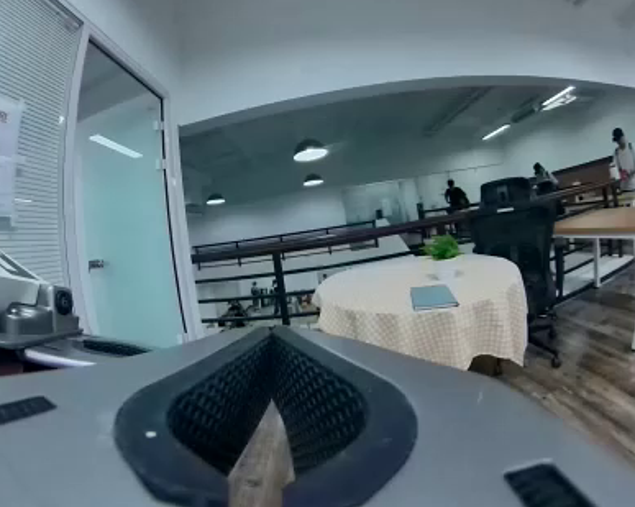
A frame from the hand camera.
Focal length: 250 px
Which sits in front relative to the camera, pixel (168,276) or the notebook seen at (433,299)? The notebook seen at (433,299)
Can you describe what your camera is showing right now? Beyond the grey and black gripper in the foreground, there is a round table with a checked cloth holding a small green plant and a blue-grey book, with a black office chair, a dark railing, a frosted glass door and a few people in the background.
Estimate the true distance between pixel (189,20) and the notebook seen at (433,299). Around 3.0 meters
Quick one: depth of pixel (171,68)? Around 1.5 meters
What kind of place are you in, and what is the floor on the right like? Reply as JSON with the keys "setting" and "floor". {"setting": "indoor office-like space on an upper level overlooking a lower area", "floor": "wood-look planks"}
